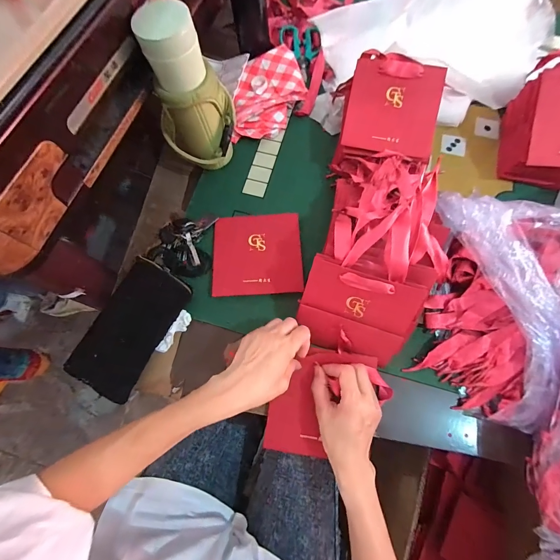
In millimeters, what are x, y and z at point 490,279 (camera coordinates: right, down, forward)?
(272, -1, 379)

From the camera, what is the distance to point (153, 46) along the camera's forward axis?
0.340 metres

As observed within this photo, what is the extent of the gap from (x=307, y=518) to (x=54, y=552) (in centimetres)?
27.9

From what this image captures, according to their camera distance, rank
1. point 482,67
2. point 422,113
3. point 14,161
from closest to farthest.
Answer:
point 14,161, point 422,113, point 482,67

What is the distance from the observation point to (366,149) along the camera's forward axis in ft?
1.549

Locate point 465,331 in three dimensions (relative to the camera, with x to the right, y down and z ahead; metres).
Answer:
(0.260, 0.073, 0.411)

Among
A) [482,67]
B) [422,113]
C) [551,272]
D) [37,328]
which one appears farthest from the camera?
[37,328]

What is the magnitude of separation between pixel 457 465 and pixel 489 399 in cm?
43.2

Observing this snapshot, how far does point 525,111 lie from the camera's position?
18.78 inches

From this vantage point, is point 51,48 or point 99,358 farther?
point 99,358

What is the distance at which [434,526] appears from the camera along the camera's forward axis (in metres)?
0.663

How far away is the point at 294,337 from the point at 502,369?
0.278 m

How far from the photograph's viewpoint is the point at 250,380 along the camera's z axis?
1.045ft

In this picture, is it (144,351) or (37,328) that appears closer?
(144,351)

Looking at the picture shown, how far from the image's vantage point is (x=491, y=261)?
0.375 meters

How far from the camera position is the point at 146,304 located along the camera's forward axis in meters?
0.431

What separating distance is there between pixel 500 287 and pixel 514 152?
276 millimetres

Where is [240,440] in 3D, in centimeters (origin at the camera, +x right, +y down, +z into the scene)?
(-6.7, 27.2, 49.7)

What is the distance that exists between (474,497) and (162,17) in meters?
1.024

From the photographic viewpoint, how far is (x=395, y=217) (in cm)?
34.2

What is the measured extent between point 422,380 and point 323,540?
0.251 meters

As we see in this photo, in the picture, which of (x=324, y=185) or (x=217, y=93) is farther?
(x=324, y=185)

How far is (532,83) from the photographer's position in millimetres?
467
